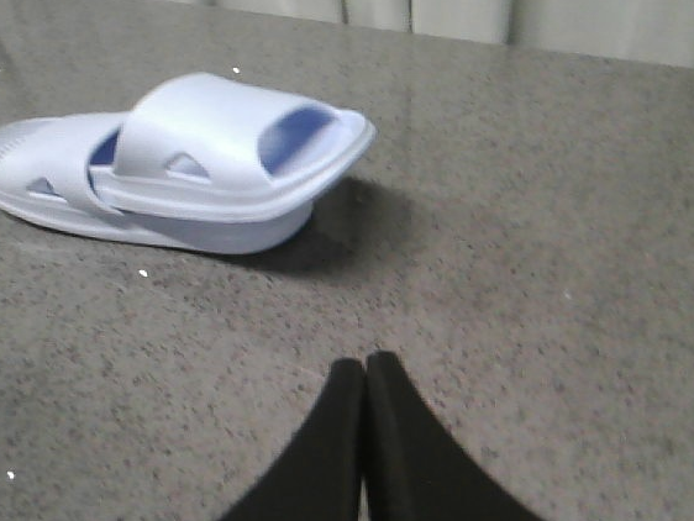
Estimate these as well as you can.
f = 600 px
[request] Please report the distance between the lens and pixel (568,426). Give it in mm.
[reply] Approximately 275 millimetres
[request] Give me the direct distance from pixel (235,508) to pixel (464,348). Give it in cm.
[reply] Approximately 25.2 centimetres
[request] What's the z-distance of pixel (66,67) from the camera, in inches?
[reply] Approximately 23.3 inches
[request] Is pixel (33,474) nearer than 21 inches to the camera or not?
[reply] Yes
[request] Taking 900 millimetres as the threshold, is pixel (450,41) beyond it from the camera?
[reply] No
